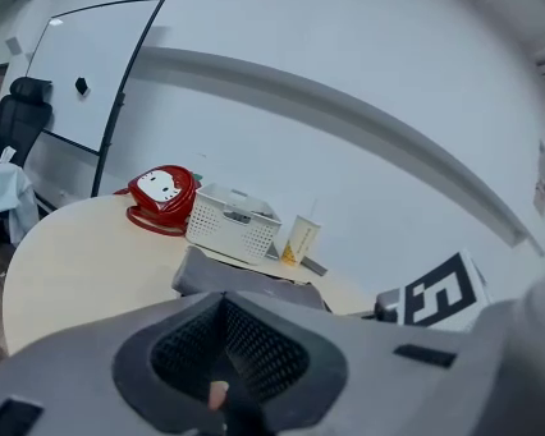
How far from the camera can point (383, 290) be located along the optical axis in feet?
3.673

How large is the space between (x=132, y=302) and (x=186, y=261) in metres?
0.110

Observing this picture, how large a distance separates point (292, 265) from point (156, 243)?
0.412 metres

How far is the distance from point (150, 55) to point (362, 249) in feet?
5.402

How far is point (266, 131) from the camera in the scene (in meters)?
0.911

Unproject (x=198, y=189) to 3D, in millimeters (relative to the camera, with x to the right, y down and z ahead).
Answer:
(-200, -76, 499)

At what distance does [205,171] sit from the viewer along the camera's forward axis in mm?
938

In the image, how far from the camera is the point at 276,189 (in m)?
0.973

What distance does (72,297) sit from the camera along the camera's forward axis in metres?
0.165

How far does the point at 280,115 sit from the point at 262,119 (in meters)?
0.092

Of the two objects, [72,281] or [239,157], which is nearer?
[72,281]

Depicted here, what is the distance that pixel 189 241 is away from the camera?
49.1cm

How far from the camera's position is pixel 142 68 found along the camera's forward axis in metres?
0.778

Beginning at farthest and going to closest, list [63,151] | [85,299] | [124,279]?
1. [63,151]
2. [124,279]
3. [85,299]

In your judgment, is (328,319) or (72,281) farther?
(72,281)

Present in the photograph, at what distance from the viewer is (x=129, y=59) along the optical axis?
54.5cm

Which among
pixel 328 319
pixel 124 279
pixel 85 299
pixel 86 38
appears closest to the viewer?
pixel 328 319

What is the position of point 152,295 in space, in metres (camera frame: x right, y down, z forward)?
(-0.184, 0.133, 0.263)

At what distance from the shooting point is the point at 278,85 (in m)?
0.861

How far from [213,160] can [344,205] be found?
2.339 feet

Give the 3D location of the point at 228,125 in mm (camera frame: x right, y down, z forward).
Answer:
(-209, -470, 895)

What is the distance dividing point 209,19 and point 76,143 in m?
0.966
